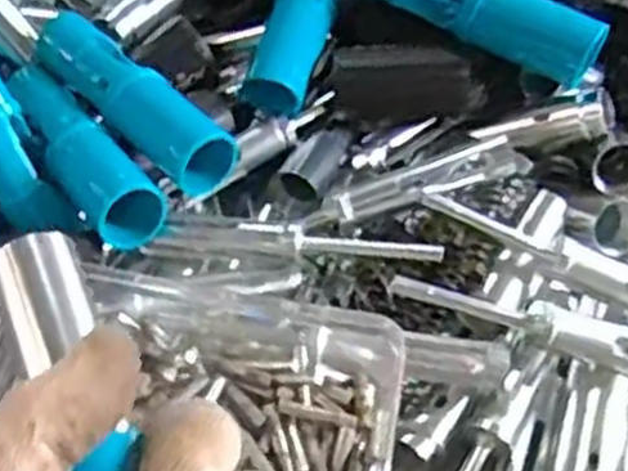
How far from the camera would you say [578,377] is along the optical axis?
0.399m

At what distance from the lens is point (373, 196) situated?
1.357ft

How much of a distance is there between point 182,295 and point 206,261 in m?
0.037

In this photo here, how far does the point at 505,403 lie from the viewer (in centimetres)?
38.4

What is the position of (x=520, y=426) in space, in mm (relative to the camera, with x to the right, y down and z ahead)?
(78, 74, 386)

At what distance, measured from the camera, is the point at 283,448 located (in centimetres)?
33.5

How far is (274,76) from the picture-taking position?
1.496ft

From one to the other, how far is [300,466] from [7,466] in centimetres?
15.0

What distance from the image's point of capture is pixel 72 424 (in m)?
0.200

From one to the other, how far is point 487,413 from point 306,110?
17.0cm

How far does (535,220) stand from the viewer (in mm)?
439

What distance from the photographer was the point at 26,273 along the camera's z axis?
0.243m

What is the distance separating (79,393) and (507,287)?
0.248m

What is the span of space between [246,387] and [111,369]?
0.145m

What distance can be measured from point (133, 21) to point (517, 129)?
0.617ft

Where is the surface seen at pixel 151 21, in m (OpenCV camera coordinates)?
(-0.080, -0.104, 0.471)

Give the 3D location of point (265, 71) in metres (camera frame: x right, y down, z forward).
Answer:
(-0.023, -0.076, 0.456)

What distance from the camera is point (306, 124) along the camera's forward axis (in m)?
0.469
